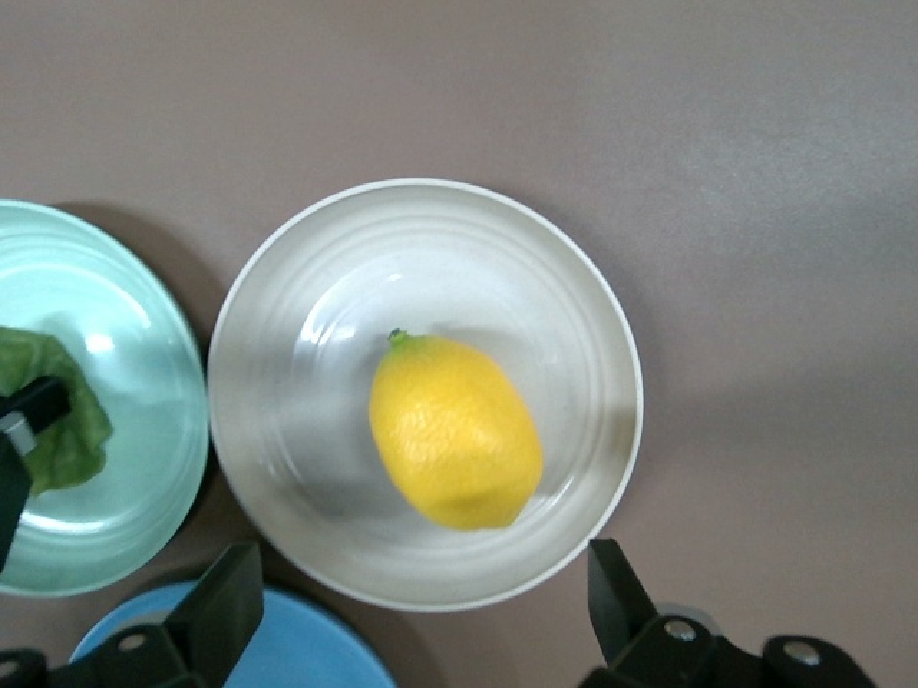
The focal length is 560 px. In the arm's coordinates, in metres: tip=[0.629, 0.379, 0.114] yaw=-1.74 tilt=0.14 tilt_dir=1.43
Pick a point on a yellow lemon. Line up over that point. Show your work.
Yellow lemon: pixel (456, 430)
Going straight down, the gripper lands at: (450, 488)
Offset right in the image: about 0.002 m
Offset up in the image: about 0.023 m
Image right, in the arm's axes = (cos(yaw), sin(yaw)) = (cos(-1.74), sin(-1.74)) = (-0.168, -0.986)
Image up, in the arm's axes = (-sin(yaw), cos(yaw)) = (0.986, -0.168)
Move = offset right * image right + offset up * image up = 0.002 * (-0.168, -0.986) + 0.023 * (0.986, -0.168) = (0.022, -0.006) m
Goal = tip + move = (0.629, 0.379) + (0.022, -0.006) = (0.651, 0.373) m
Length of the move = sqrt(0.022^2 + (-0.006)^2) = 0.023 m
Lined up before the move (within 0.02 m)? 0.023 >= 0.02, so no
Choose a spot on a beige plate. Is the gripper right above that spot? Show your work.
Beige plate: pixel (286, 430)
Going straight down, the gripper lands at: (450, 488)
Offset right in the image: about -0.091 m
Offset up in the image: about 0.005 m
Image right, in the arm's axes = (cos(yaw), sin(yaw)) = (cos(-1.74), sin(-1.74)) = (-0.168, -0.986)
Image up, in the arm's axes = (-sin(yaw), cos(yaw)) = (0.986, -0.168)
Move = offset right * image right + offset up * image up = -0.091 * (-0.168, -0.986) + 0.005 * (0.986, -0.168) = (0.020, 0.089) m
Goal = tip + move = (0.629, 0.379) + (0.020, 0.089) = (0.649, 0.468) m
Length of the move = sqrt(0.020^2 + 0.089^2) = 0.091 m
Lined up (within 0.02 m)? 0.091 >= 0.02, so no
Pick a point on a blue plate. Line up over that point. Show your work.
Blue plate: pixel (294, 652)
Going straight down, the gripper lands at: (450, 488)
Offset right in the image: about -0.092 m
Offset up in the image: about -0.114 m
Image right, in the arm's axes = (cos(yaw), sin(yaw)) = (cos(-1.74), sin(-1.74)) = (-0.168, -0.986)
Image up, in the arm's axes = (-sin(yaw), cos(yaw)) = (0.986, -0.168)
Move = offset right * image right + offset up * image up = -0.092 * (-0.168, -0.986) + (-0.114) * (0.986, -0.168) = (-0.097, 0.110) m
Goal = tip + move = (0.629, 0.379) + (-0.097, 0.110) = (0.532, 0.489) m
Length of the move = sqrt((-0.097)^2 + 0.110^2) = 0.147 m
Lined up before the move (within 0.02 m)? 0.147 >= 0.02, so no
